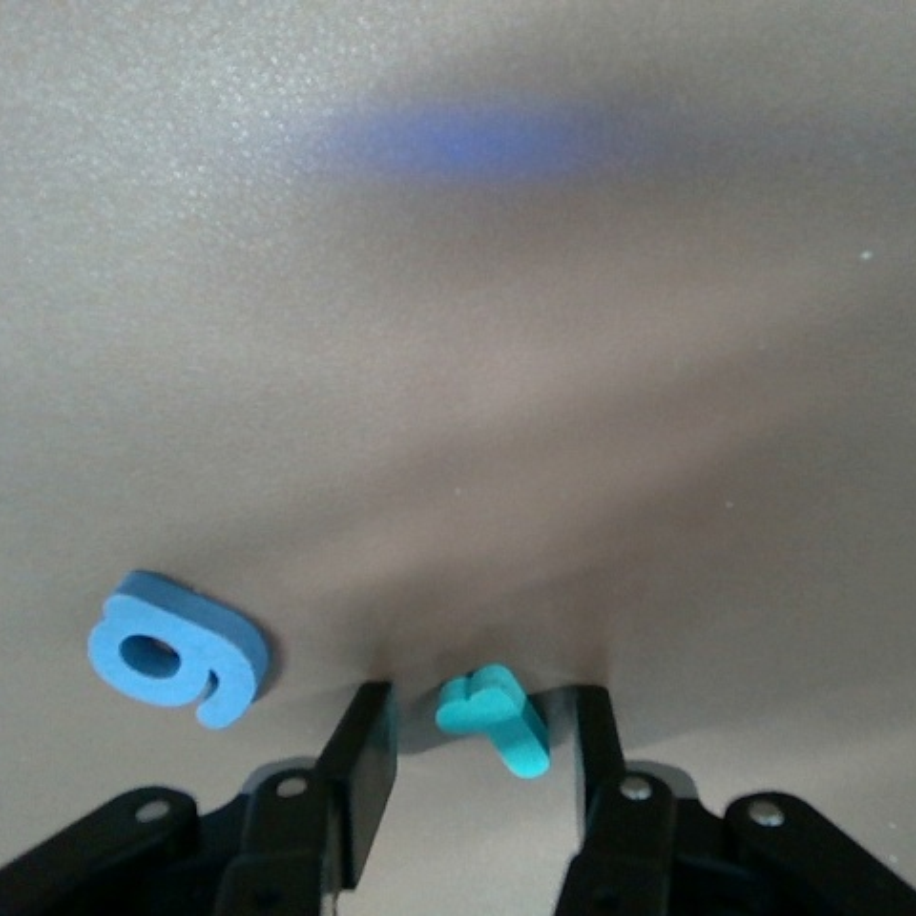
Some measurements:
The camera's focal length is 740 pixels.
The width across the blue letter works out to 32 mm.
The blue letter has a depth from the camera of 140 mm.
